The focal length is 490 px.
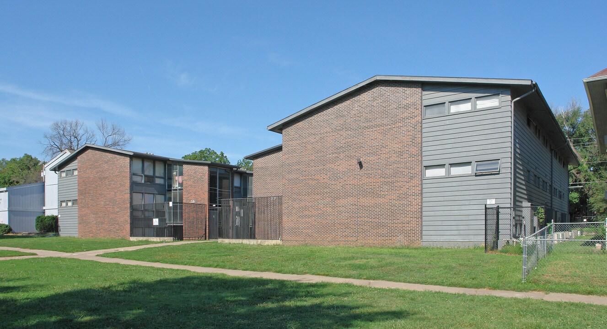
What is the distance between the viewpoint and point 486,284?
415 inches

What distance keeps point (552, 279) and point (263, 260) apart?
8.51 metres

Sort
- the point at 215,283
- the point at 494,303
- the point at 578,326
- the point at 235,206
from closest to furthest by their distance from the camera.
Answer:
the point at 578,326 → the point at 494,303 → the point at 215,283 → the point at 235,206

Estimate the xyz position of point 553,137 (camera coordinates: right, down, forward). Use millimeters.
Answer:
(14819, -1585, 28797)

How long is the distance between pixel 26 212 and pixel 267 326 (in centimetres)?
5049

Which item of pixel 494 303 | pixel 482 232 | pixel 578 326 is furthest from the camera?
pixel 482 232

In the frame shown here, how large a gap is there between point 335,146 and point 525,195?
8.50 metres

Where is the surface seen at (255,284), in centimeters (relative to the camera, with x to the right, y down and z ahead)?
(-108, 268, 1084)

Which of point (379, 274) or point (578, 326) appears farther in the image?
point (379, 274)

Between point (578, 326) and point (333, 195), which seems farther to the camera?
point (333, 195)

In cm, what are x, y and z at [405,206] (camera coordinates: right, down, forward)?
(431, 176, 2044)

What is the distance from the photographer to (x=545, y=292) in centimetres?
965

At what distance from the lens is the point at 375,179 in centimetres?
2130

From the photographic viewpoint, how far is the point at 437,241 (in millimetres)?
19703

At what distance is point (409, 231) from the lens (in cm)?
2031

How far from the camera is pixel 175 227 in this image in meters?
31.2

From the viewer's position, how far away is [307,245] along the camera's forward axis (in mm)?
22672

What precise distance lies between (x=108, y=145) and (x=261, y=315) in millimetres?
65782

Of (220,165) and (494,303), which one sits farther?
(220,165)

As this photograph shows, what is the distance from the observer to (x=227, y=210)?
27.6m

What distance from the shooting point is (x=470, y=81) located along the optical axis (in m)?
19.0

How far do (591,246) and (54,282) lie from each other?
60.0 feet

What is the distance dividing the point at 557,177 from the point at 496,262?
70.9 ft
